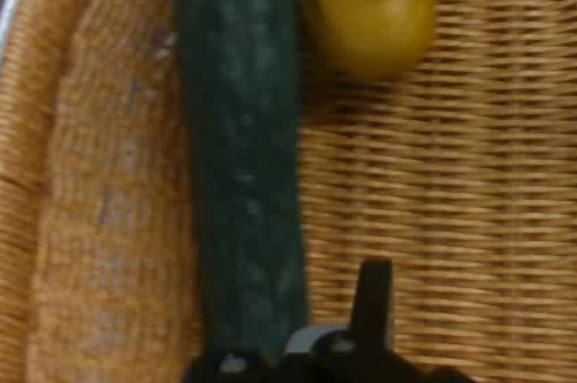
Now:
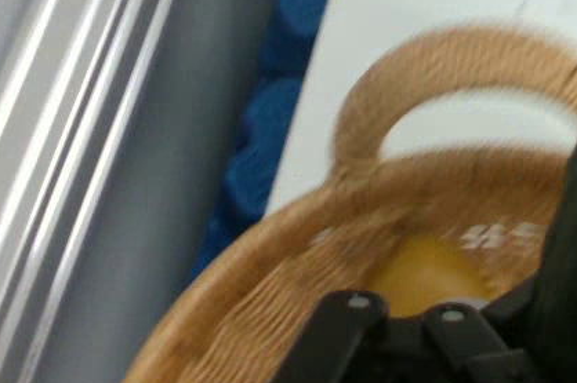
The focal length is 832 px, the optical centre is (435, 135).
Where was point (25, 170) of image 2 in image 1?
out of view
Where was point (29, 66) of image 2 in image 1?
out of view
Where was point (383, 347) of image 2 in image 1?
moved
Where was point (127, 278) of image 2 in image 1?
out of view
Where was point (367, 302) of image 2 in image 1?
on the gripper
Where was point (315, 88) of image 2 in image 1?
out of view
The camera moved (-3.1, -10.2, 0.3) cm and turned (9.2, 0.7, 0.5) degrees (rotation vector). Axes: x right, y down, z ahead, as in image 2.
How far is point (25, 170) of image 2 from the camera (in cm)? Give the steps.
Match in image 1: out of view, so can't triangulate
Estimated depth ≈ 48.8 cm
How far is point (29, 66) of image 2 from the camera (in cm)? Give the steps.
Match in image 1: out of view, so can't triangulate
Estimated depth ≈ 50.1 cm
